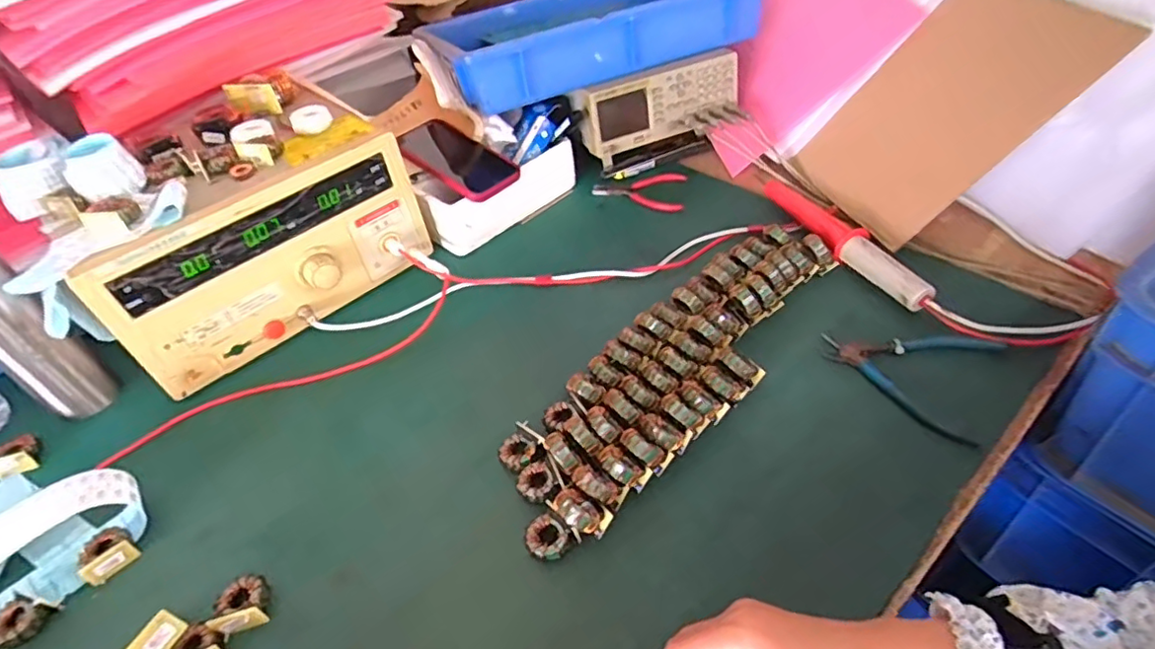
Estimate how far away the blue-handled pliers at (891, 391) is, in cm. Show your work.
Opposite edges: (821, 334), (978, 447)
Real size across the line of sight: about 17.8 cm
Size in pixels = sqrt((978 - 821)^2 + (447 - 334)^2) = 193 px
Focal length: about 600 px
Distance from the camera = focal length * real size / size in pixels = 600 * 17.8 / 193 = 55.3 cm
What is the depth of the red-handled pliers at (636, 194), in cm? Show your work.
Opposite edges: (592, 192), (683, 205)
Real size across the line of sight: about 12.4 cm
Size in pixels = sqrt((683 - 592)^2 + (205 - 192)^2) = 92 px
Distance from the camera = focal length * real size / size in pixels = 600 * 12.4 / 92 = 80.9 cm
